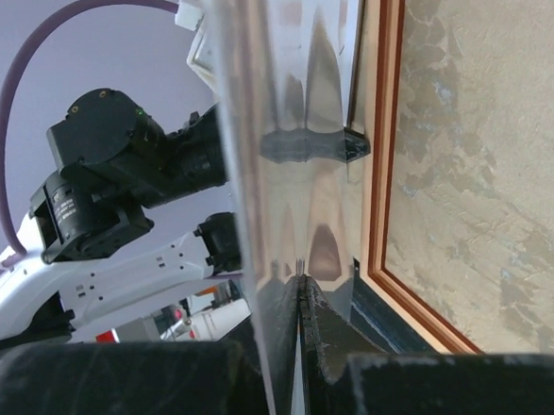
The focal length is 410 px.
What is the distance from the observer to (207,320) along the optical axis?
3.750 ft

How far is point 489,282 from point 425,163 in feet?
0.36

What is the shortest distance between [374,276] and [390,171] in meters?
0.14

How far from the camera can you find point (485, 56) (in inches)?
10.14

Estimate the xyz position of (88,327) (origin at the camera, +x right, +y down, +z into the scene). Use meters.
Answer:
(-0.277, 0.177, 0.616)

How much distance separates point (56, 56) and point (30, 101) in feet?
0.28

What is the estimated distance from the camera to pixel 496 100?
0.856 feet

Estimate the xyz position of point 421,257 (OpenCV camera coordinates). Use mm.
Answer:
(140, 48, 389)

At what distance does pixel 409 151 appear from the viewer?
1.163ft

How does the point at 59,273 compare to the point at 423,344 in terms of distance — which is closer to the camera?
the point at 59,273

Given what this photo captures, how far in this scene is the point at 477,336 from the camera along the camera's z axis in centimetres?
35.2

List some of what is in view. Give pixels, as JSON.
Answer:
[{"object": "clear pane", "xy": [293, 74]}]

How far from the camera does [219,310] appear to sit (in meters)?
1.18

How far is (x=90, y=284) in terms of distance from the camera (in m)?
0.55

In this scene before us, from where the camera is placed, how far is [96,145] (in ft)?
0.92

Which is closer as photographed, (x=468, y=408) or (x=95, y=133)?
(x=468, y=408)

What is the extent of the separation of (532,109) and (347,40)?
18.6 cm

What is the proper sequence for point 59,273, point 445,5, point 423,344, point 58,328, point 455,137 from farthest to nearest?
point 58,328 → point 423,344 → point 59,273 → point 455,137 → point 445,5
